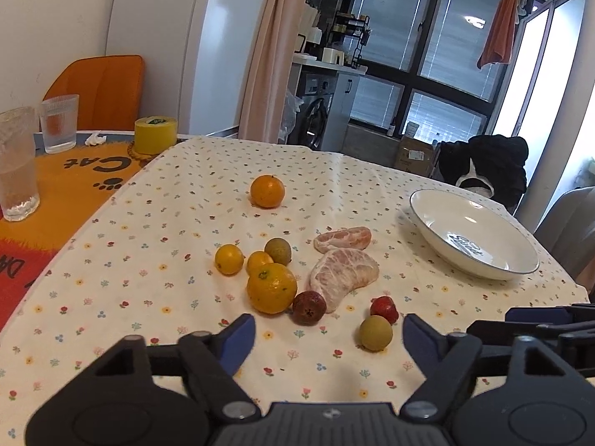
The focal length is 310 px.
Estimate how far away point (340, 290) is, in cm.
26.6
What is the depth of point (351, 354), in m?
0.223
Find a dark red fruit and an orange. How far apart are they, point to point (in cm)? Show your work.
Dark red fruit: at (309, 306), depth: about 22.9 cm
Orange: at (267, 189), depth: about 35.8 cm
Difference across the image: about 12.6 cm
Depth difference = 35.8 - 22.9 = 12.9 cm
Total distance = sqrt(difference across the image^2 + depth difference^2) = sqrt(12.6^2 + 12.9^2) = 18.0 cm
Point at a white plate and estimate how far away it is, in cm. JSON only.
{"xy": [471, 236], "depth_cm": 43.7}
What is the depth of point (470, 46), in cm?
217.0
